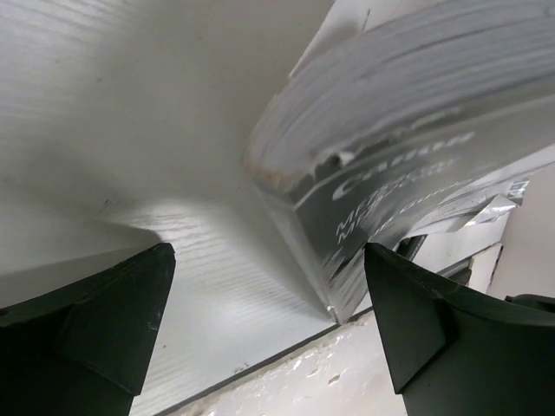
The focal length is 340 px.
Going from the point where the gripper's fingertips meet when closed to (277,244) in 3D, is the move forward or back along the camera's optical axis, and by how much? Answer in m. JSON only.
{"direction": "forward", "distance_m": 0.057}

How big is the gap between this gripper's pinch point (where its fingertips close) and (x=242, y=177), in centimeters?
4.3

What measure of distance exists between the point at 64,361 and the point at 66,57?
9.1cm

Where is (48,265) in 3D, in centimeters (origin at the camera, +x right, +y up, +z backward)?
(-8.3, -1.9, -12.0)

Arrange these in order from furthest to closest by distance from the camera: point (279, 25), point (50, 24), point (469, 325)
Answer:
point (279, 25) > point (50, 24) > point (469, 325)

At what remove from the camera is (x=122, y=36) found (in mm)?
116

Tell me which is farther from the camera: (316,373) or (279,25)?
(316,373)

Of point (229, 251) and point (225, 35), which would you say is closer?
point (225, 35)

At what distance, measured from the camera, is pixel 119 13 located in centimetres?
11.4

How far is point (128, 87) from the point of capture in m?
0.122

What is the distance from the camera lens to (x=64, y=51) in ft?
0.349

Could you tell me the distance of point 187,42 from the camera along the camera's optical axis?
133mm

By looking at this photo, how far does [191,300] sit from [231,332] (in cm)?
4.2

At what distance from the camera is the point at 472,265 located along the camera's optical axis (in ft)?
1.872

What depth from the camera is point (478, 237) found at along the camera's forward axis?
1.836ft

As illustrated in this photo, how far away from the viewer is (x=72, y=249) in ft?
0.409

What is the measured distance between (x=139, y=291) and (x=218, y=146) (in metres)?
0.074

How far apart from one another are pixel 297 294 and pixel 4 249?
168 millimetres

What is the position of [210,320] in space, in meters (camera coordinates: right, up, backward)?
(-0.038, -0.058, -0.184)

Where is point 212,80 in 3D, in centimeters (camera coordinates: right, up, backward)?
(-2.9, 5.7, -14.5)

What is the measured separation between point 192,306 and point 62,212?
0.079 meters

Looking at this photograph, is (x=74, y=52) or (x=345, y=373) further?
(x=345, y=373)

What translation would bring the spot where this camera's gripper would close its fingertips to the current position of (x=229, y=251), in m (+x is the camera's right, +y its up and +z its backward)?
(-0.021, -0.004, -0.030)

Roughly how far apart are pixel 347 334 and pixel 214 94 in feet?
0.800

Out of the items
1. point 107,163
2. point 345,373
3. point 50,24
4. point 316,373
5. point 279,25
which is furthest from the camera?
point 345,373

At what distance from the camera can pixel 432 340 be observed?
0.081m

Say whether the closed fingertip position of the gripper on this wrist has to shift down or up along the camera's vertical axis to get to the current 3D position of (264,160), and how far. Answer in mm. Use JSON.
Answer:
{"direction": "up", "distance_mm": 42}
